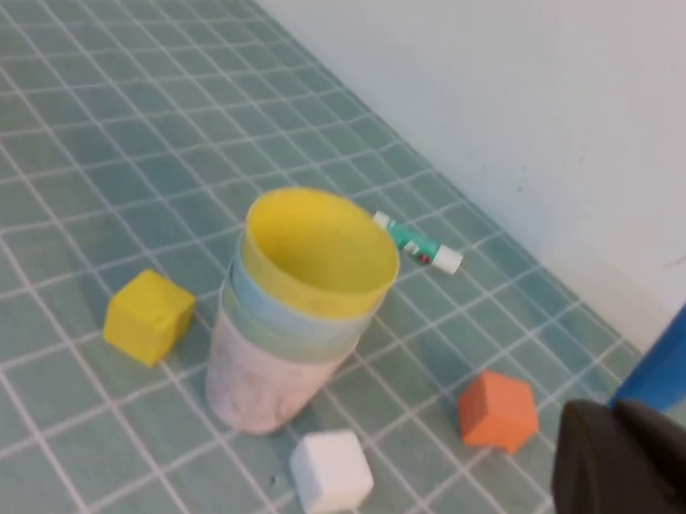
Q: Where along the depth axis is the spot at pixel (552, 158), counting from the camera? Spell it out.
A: five hundred seventy-nine millimetres
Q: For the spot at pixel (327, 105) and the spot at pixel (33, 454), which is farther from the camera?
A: the spot at pixel (327, 105)
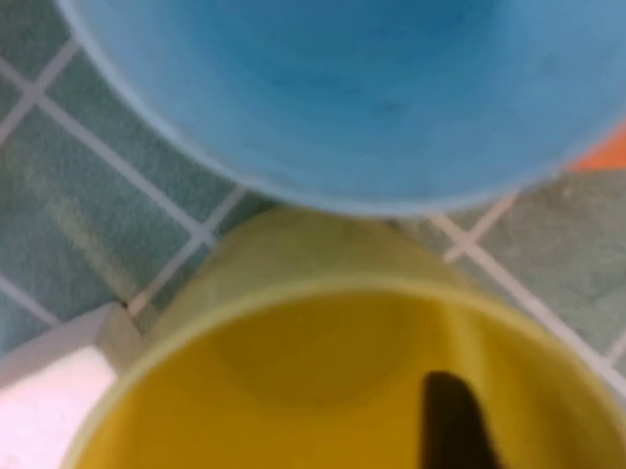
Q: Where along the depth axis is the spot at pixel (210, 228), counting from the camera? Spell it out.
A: one hundred seventy-nine millimetres
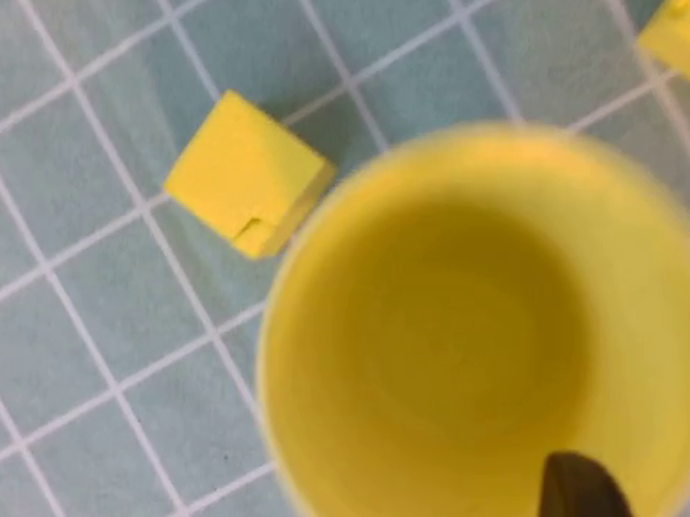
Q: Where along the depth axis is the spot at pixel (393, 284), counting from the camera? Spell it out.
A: two hundred fifty-nine millimetres
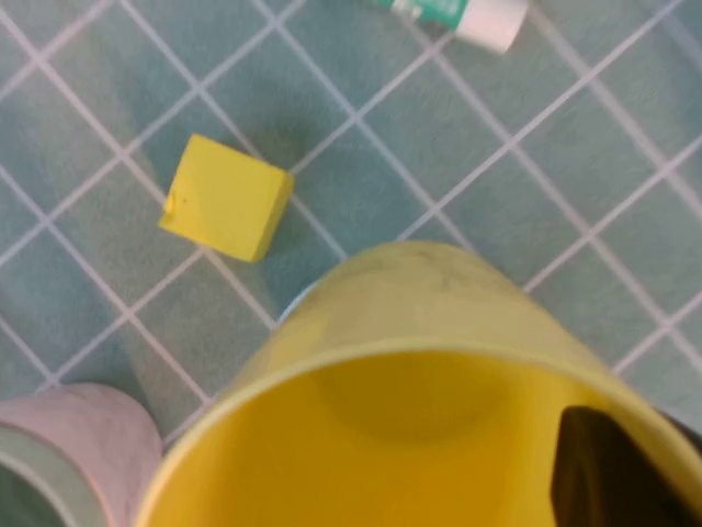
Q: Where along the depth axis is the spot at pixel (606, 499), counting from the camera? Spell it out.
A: eighty-two millimetres
